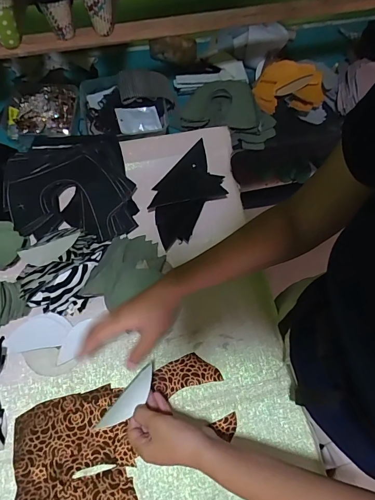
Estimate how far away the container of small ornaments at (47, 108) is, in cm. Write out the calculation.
Opposite edges: (7, 110), (75, 110)
Actual size: about 16.0 cm
Apparent size = 75 - 7 = 68 px
Focal length: about 350 px
Distance from the camera = focal length * actual size / apparent size = 350 * 16.0 / 68 = 82.4 cm
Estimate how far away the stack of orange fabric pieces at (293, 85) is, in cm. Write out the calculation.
Opposite edges: (252, 90), (323, 90)
Actual size: about 18.2 cm
Apparent size = 323 - 252 = 71 px
Distance from the camera = focal length * actual size / apparent size = 350 * 18.2 / 71 = 89.7 cm
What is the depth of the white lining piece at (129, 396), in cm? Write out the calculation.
Opposite edges: (153, 362), (98, 429)
Actual size: about 11.3 cm
Apparent size = sqrt((153 - 98)^2 + (429 - 362)^2) = 87 px
Distance from the camera = focal length * actual size / apparent size = 350 * 11.3 / 87 = 45.5 cm
